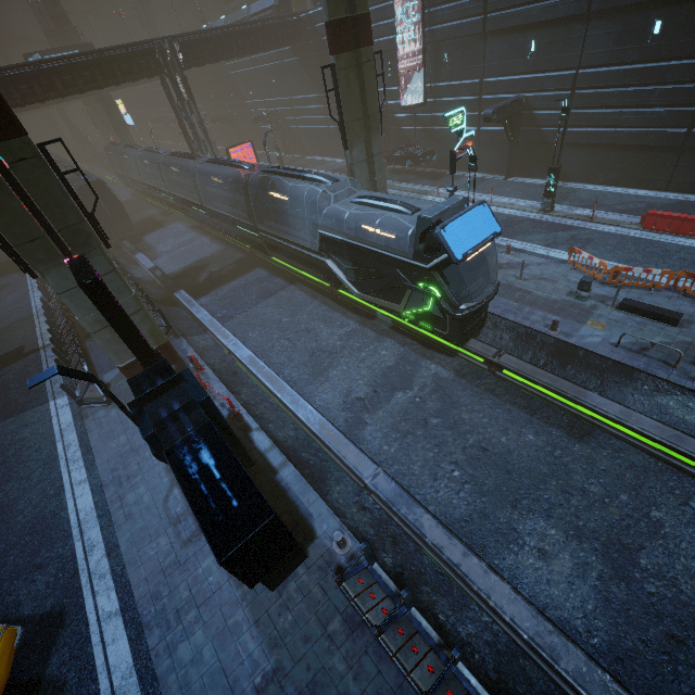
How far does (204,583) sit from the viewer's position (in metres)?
8.80

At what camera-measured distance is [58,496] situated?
38.0 feet

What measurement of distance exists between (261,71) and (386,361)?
140 feet

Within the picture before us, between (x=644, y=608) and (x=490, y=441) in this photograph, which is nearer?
(x=644, y=608)

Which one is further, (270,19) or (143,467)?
(270,19)

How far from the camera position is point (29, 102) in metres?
24.0

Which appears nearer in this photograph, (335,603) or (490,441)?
(335,603)

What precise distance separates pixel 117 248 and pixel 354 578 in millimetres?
35543

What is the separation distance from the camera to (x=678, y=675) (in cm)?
698

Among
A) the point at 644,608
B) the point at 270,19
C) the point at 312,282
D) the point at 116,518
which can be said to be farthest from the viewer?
the point at 270,19

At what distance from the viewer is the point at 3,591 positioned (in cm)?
957

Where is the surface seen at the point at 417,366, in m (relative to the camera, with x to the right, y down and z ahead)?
(2.93, 0.80, 14.55)

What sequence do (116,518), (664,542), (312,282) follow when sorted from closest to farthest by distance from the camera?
(664,542), (116,518), (312,282)

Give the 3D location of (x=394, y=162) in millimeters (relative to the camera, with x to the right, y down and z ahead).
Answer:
(4042, -15843, 29734)

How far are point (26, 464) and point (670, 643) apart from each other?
19.7 metres

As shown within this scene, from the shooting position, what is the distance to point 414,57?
1030 inches

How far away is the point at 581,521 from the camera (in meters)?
9.27

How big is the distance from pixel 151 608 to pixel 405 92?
114ft

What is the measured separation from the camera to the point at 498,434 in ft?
38.0

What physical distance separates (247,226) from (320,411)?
14.3m

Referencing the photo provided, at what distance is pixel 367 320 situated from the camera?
17469 millimetres

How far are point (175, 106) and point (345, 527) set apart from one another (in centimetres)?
3745

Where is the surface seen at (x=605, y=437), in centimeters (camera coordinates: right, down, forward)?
(807, 280, 1087)
